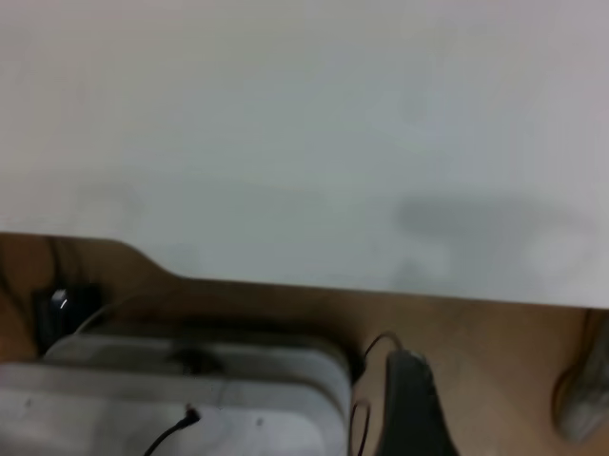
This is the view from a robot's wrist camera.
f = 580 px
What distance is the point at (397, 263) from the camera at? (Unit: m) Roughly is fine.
About 0.42 m.
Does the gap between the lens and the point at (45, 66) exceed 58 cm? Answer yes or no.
No.
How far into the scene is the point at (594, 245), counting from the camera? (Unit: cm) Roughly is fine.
About 41 cm.
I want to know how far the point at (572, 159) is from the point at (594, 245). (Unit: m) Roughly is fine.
About 0.06 m.
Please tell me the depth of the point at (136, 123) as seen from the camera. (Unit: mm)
About 434 mm.
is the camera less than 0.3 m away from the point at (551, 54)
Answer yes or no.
No.
